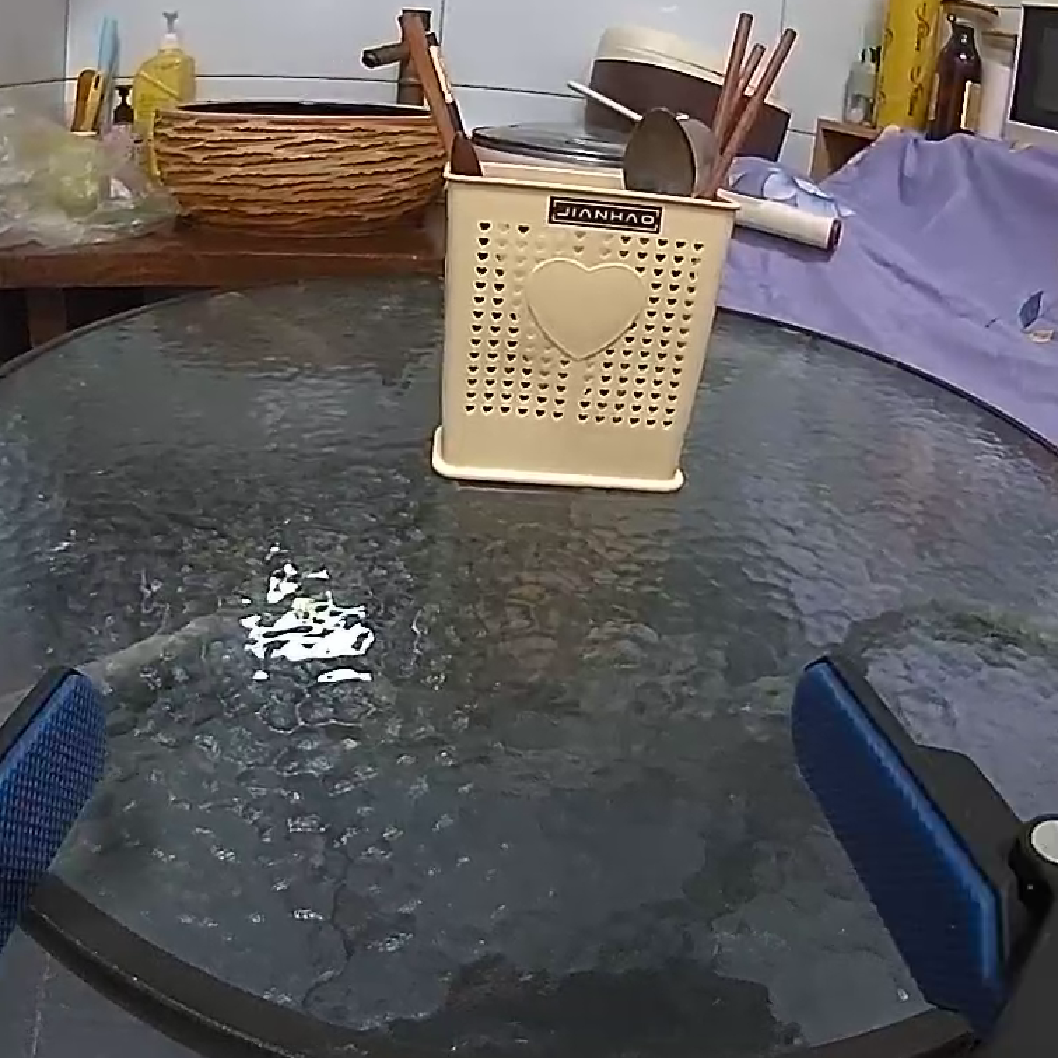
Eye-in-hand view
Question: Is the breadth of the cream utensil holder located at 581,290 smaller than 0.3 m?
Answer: yep

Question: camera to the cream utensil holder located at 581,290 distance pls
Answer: 0.403 m

